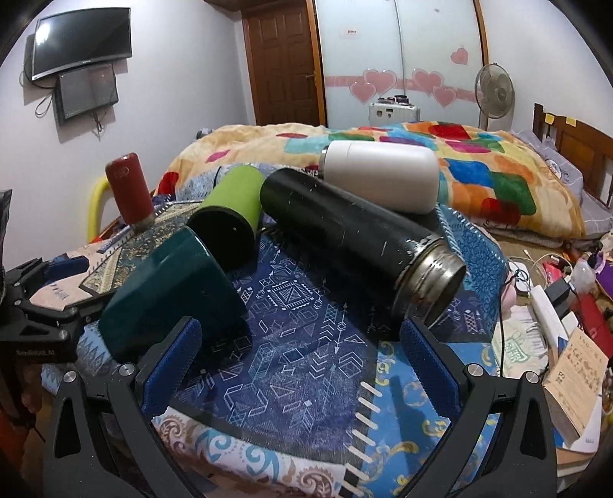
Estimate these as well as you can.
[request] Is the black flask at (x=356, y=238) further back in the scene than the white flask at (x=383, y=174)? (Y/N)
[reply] N.
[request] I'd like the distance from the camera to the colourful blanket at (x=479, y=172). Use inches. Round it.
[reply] 20 in.
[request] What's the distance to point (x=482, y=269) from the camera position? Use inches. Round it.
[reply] 10 in.
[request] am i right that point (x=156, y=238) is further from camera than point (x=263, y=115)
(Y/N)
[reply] N.
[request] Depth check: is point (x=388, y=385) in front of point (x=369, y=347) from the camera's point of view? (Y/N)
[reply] Y.
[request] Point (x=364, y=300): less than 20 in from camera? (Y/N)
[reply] Y.
